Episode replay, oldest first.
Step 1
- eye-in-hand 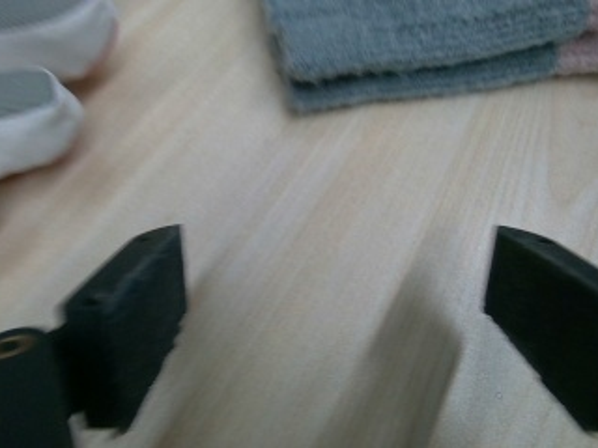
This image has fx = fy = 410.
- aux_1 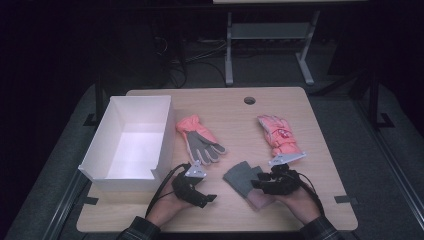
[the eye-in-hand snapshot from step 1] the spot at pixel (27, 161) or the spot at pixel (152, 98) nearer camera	The spot at pixel (27, 161).
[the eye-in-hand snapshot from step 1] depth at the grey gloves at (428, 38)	137 millimetres.
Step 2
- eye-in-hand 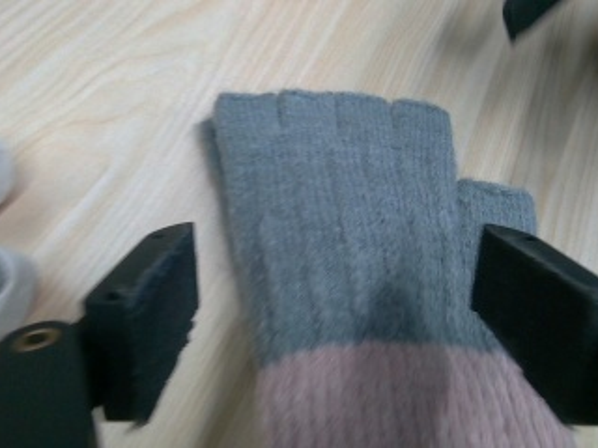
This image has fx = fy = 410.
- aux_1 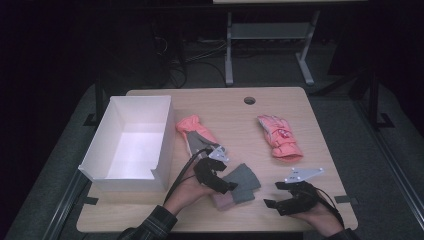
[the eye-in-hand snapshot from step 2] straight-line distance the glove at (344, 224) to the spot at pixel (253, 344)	51 millimetres.
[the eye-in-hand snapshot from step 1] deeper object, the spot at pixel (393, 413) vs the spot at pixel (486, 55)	The spot at pixel (486, 55).
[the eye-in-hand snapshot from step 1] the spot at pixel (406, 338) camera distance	108 millimetres.
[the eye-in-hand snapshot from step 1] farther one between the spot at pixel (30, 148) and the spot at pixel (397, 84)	The spot at pixel (397, 84).
